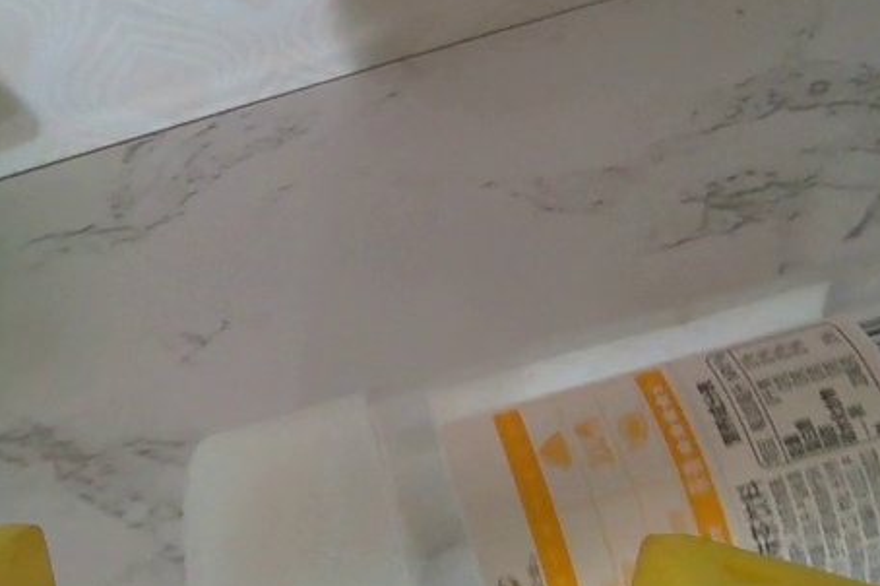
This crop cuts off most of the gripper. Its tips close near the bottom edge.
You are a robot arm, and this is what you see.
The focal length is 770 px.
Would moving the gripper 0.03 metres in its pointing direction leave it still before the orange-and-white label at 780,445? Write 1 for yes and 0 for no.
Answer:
0
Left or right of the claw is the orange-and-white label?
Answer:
right
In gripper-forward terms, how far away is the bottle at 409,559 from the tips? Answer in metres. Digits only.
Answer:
0.015
